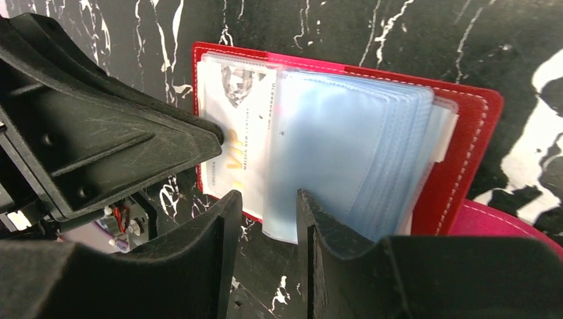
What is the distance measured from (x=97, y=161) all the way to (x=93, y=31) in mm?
174

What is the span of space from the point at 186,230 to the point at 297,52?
0.310ft

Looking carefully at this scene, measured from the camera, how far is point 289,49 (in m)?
0.14

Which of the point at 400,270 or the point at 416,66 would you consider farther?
the point at 416,66

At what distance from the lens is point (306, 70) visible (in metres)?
0.13

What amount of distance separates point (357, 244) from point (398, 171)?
4.8cm

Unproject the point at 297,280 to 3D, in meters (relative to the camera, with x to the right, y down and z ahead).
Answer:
(0.010, 0.076, 0.185)

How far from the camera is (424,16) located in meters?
0.10

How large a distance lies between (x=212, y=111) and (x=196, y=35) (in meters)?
0.05

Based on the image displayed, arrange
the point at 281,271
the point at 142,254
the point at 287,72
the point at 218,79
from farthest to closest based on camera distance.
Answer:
the point at 281,271 > the point at 218,79 > the point at 287,72 > the point at 142,254

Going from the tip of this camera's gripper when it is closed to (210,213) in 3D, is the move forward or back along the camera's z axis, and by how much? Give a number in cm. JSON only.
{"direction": "back", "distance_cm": 4.3}

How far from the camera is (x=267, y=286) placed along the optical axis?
0.21 m

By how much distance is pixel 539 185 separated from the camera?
0.313 feet

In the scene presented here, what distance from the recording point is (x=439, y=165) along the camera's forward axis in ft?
0.36

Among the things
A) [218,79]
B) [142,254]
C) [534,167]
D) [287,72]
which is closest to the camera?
[142,254]

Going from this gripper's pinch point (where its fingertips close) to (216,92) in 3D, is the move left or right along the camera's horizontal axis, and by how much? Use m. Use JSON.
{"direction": "left", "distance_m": 0.030}

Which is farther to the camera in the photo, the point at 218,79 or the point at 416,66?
the point at 218,79

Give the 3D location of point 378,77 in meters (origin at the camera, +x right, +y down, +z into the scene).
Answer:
(0.039, -0.034, 0.116)

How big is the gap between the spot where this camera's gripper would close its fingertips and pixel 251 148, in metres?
0.03

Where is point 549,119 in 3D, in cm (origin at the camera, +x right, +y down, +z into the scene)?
(8.4, -1.3, 8.9)

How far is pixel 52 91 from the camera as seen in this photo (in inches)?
5.24

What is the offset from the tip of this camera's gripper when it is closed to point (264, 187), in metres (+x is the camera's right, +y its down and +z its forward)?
(-0.002, -0.004, 0.016)

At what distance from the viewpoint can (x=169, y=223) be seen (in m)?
0.28

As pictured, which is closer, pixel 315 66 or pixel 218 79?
pixel 315 66

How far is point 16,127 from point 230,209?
0.332ft

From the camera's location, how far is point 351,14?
0.12 meters
